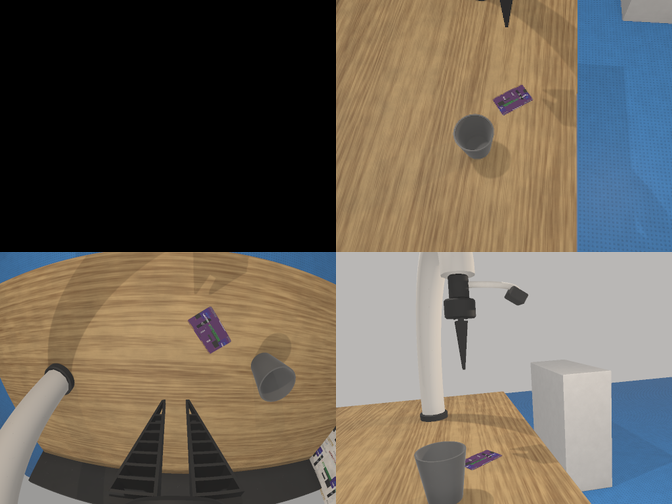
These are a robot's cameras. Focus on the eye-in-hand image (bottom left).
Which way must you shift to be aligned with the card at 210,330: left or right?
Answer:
Right, as far as I can tell.
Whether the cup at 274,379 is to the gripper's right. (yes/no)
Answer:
yes
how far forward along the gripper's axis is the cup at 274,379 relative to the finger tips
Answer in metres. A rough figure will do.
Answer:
Close to 0.16 m.
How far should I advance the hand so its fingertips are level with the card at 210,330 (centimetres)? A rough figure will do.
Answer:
Still 19 cm.
